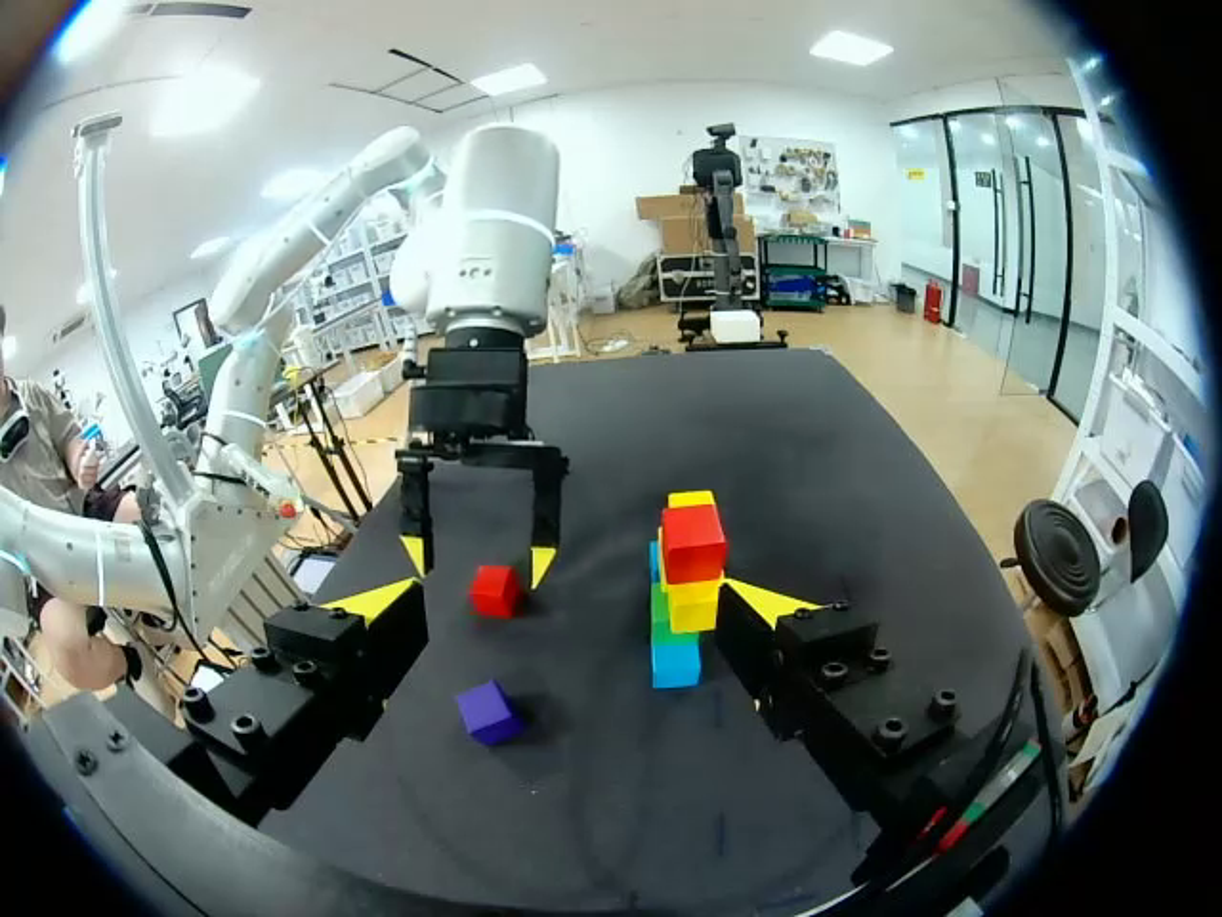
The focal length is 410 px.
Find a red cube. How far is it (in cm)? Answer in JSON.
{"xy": [694, 539], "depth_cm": 19.1}
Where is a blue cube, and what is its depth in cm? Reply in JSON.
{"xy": [676, 660], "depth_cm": 21.9}
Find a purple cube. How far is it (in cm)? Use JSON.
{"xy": [489, 717], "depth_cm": 19.8}
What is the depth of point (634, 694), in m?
0.23
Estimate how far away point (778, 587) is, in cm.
28.0
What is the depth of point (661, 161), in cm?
340.7
